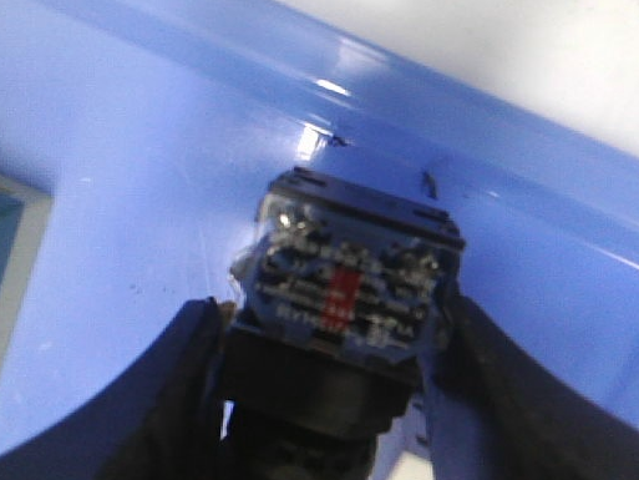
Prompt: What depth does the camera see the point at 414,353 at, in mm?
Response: 110

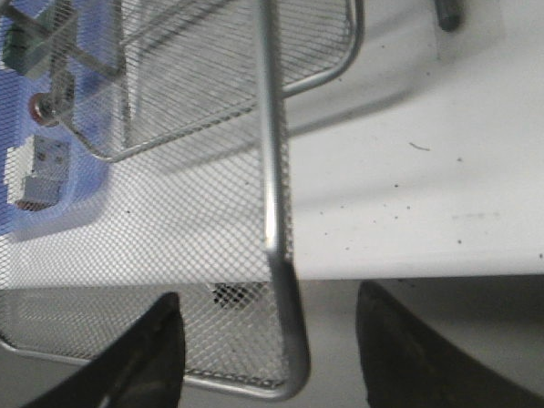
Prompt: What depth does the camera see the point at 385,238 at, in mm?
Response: 229

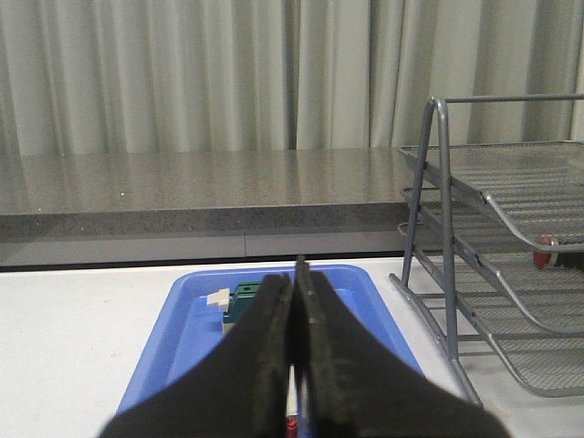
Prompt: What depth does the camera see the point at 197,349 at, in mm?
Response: 495

